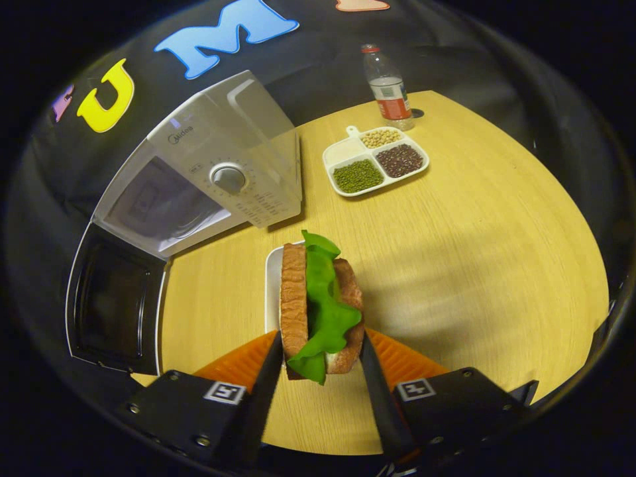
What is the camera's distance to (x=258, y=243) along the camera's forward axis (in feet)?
1.150

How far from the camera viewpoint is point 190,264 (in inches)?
16.65

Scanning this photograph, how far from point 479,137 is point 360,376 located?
0.458m

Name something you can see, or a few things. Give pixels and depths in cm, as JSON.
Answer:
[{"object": "round dial", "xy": [230, 179], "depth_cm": 23.3}, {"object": "white rectangular plate", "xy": [272, 291], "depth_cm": 24.2}, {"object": "red label", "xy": [395, 108], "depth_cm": 28.9}, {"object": "light wooden table", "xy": [488, 265], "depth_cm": 17.8}]

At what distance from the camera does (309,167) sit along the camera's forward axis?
0.390 meters

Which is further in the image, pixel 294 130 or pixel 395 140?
pixel 294 130

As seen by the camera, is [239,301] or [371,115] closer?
[239,301]

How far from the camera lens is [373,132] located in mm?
343

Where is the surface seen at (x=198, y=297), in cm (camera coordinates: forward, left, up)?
(35.7, 23.7, -13.0)

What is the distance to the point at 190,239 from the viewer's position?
40.8 cm

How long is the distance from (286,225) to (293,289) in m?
0.227

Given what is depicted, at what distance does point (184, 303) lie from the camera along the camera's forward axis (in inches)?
14.46

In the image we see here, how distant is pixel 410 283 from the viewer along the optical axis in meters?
0.214

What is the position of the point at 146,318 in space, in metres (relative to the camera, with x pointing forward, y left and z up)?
(0.329, 0.392, -0.206)

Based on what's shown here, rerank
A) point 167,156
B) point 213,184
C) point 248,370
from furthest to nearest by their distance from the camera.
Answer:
point 213,184 → point 167,156 → point 248,370

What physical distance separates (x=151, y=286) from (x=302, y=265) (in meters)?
0.469

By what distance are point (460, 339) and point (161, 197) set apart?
0.495 m

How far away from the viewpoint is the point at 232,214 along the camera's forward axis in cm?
34.6
